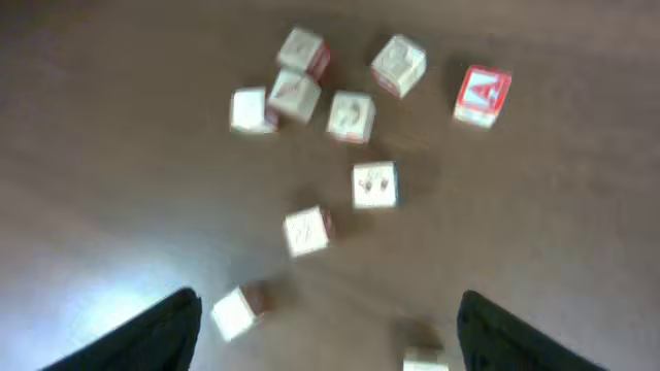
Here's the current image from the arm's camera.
I want to know how far the spot at pixel <450, 152> is from the camera. Answer in a sentence.
From the viewpoint of this photo, the spot at pixel <450, 152> is 27.2 cm away.
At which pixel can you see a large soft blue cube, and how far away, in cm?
This image doesn't seem to have a large soft blue cube in it.
Is the spot at pixel <194, 191> more than 50 cm from where the picture was taken?
no
How far back from the lens is the red-printed cube at <483, 95>? Answer in a sentence.
The red-printed cube at <483, 95> is at a depth of 24.3 cm.
